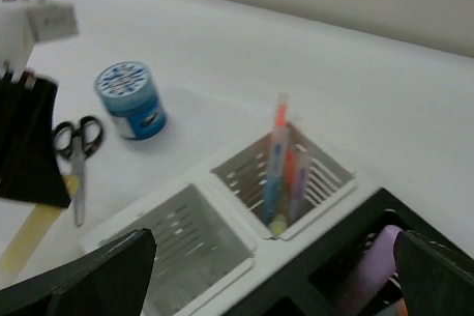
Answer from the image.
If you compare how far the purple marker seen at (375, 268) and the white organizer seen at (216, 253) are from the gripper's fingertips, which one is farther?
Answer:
The white organizer
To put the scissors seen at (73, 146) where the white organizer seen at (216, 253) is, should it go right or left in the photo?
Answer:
Right
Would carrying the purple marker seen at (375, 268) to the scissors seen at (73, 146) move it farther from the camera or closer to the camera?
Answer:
Farther
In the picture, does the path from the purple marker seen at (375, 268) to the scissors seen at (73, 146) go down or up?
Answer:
Up
